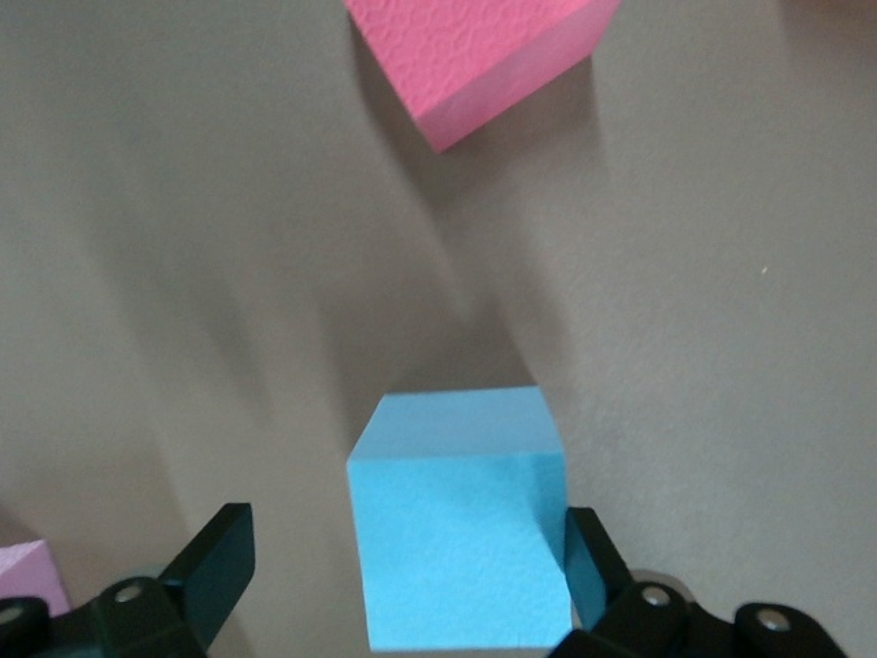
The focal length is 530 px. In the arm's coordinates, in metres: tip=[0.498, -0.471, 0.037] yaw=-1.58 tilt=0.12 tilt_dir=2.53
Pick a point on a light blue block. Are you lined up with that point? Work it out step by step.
Light blue block: at (458, 473)
Spot straight below the gripper: (409, 535)
Gap right in the image ≈ 0.016 m
Gap up in the image ≈ 0.029 m
Image right, in the arm's axes = (cos(yaw), sin(yaw)) = (cos(-1.58), sin(-1.58)) = (-0.009, -1.000)
Image up, in the arm's axes = (-sin(yaw), cos(yaw)) = (1.000, -0.009)
Move = gap right × image right + gap up × image up = 0.016 × (-0.009, -1.000) + 0.029 × (1.000, -0.009) = (0.029, -0.016) m
Target = tip + move = (0.498, -0.471) + (0.029, -0.016) = (0.527, -0.487) m
Distance to move = √(0.029² + (-0.016)²) = 0.033 m
Lined up (within 0.02 m)? 0.033 ≥ 0.02, so no
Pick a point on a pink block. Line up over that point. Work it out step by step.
Pink block: at (461, 61)
Spot straight below the gripper: (409, 535)
Gap right in the image ≈ 0.018 m
Gap up in the image ≈ 0.131 m
Image right, in the arm's axes = (cos(yaw), sin(yaw)) = (cos(-1.58), sin(-1.58)) = (-0.009, -1.000)
Image up, in the arm's axes = (-sin(yaw), cos(yaw)) = (1.000, -0.009)
Move = gap right × image right + gap up × image up = 0.018 × (-0.009, -1.000) + 0.131 × (1.000, -0.009) = (0.131, -0.019) m
Target = tip + move = (0.498, -0.471) + (0.131, -0.019) = (0.629, -0.490) m
Distance to move = √(0.131² + (-0.019)²) = 0.132 m
Lined up to begin with (within 0.02 m)? 0.132 ≥ 0.02, so no
